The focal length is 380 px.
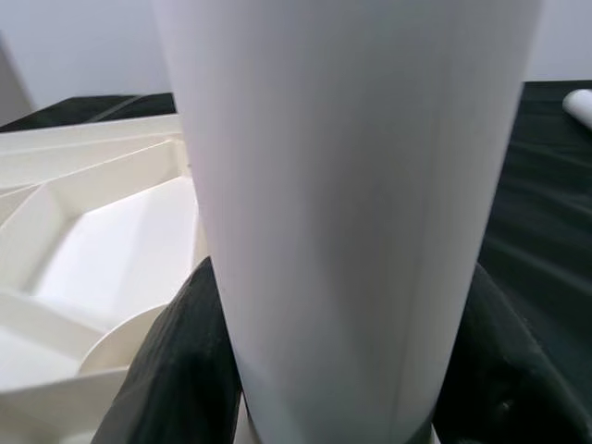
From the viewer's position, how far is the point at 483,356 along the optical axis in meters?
0.057

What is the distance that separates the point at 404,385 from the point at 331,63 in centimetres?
4.7

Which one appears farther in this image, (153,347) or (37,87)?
(37,87)

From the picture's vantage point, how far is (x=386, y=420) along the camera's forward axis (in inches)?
2.27

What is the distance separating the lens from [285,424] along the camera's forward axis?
0.061 meters

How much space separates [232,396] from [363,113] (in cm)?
5.0

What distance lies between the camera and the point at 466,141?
5.0 cm

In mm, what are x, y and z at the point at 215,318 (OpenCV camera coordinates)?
(-14, 17, 64)

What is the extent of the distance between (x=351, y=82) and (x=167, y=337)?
0.048 metres

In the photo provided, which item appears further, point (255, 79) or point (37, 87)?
point (37, 87)

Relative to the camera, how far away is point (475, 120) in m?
0.050

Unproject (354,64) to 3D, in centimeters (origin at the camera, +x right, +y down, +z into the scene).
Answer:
(0.7, -1.8, 4.4)

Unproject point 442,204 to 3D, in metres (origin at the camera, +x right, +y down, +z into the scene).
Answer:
(0.021, -0.002, 0.054)

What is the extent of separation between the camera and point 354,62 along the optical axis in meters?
0.044

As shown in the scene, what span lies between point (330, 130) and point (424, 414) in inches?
1.88

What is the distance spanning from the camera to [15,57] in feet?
2.688

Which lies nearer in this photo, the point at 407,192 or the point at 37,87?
the point at 407,192

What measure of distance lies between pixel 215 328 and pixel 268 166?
0.096ft

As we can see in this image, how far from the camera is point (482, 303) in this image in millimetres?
63

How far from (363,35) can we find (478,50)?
0.015 meters

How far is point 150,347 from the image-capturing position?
0.198ft
